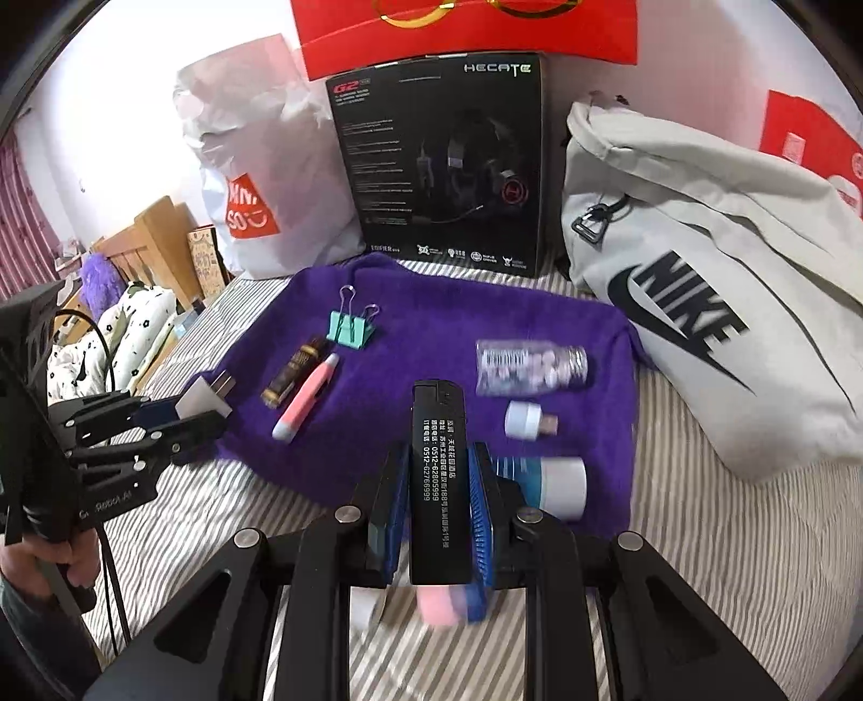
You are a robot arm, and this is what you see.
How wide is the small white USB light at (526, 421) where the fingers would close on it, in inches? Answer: ~1 inch
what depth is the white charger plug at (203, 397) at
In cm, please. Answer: ~18 centimetres
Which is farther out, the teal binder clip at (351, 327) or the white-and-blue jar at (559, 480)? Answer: The teal binder clip
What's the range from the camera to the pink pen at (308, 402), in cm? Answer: ~25 centimetres
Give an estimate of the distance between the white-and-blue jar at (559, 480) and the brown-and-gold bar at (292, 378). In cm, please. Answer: ~22 centimetres
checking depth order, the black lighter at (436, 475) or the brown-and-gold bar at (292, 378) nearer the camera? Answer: The black lighter
